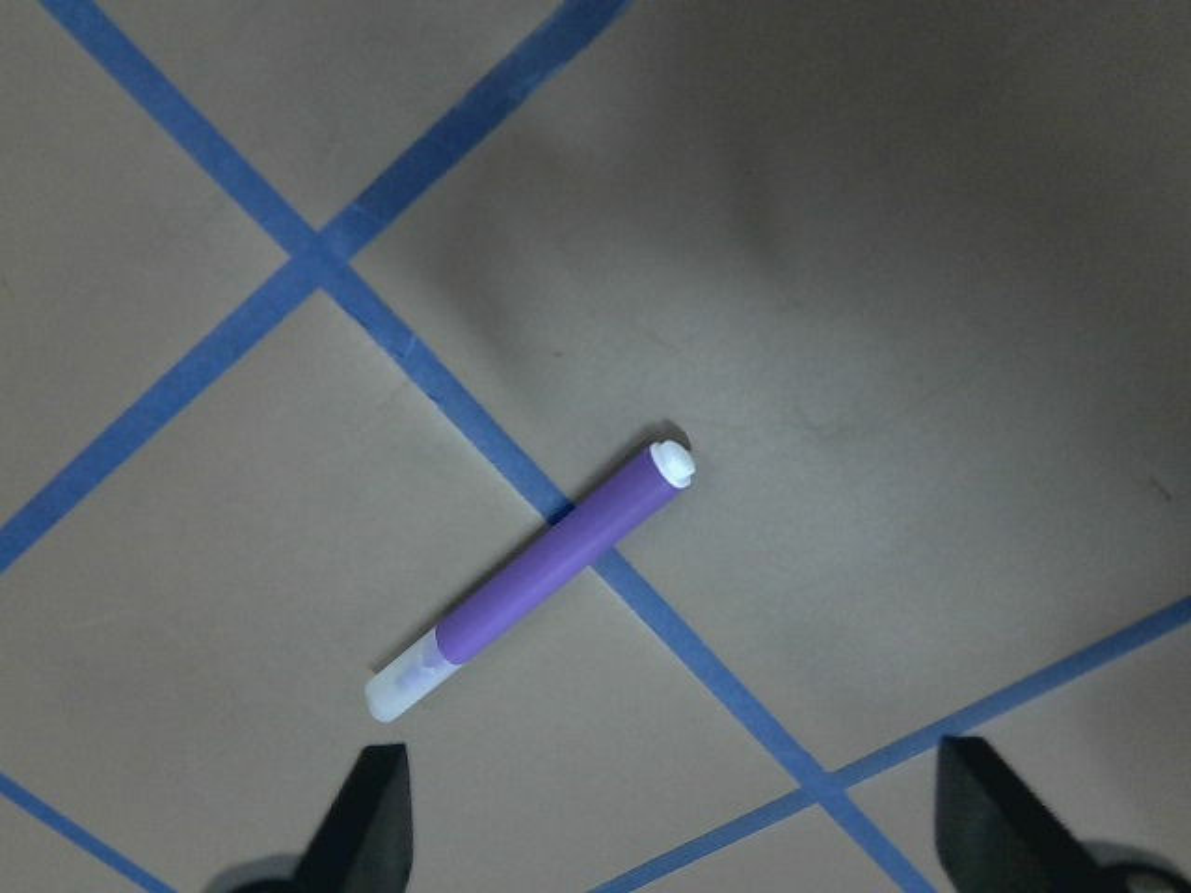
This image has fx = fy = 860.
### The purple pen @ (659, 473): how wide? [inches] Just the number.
0.6

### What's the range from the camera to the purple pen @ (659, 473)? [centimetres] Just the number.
22.2

